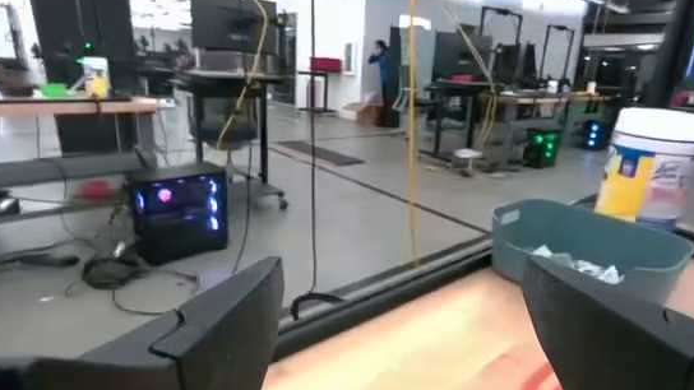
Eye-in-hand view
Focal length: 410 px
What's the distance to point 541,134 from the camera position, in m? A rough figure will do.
Approx. 4.76 meters
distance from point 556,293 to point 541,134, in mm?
Approx. 5230 millimeters
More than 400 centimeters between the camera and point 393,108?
Yes
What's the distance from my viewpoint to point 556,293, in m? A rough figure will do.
Approx. 0.09 meters
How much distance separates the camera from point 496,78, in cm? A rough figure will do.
Approx. 467 centimeters
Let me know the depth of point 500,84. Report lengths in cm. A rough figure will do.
Approx. 459 centimeters
